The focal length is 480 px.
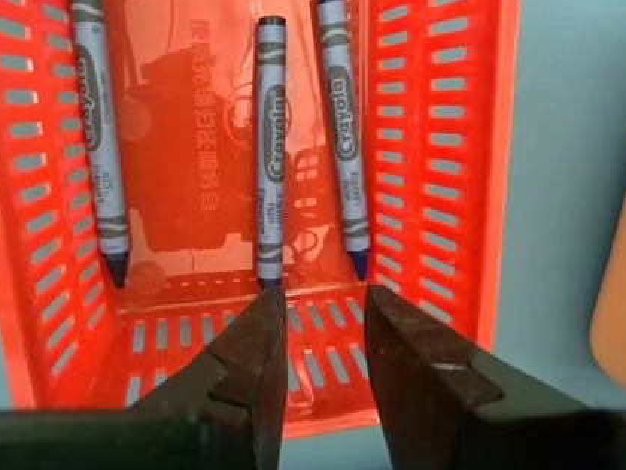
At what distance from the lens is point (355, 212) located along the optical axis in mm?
158

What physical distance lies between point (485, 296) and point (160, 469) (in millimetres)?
102

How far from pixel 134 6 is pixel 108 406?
4.36 inches

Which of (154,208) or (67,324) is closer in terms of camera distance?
(67,324)

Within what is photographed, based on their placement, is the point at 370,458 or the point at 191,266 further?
the point at 370,458

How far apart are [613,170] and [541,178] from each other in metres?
0.03

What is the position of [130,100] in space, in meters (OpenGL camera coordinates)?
(-0.054, 0.040, -0.140)

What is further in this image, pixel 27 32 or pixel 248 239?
pixel 248 239

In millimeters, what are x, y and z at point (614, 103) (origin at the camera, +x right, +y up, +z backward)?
(111, 48, -183)

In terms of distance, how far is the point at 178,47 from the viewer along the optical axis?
5.51 inches

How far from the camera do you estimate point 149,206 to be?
149 mm

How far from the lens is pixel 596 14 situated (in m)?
0.17

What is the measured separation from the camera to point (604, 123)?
184 millimetres

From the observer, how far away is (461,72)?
0.391ft

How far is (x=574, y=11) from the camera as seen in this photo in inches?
6.73

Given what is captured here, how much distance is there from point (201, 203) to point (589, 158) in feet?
0.47

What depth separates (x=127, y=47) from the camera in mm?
136

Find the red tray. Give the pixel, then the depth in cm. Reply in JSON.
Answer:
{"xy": [35, 258], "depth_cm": 10.2}
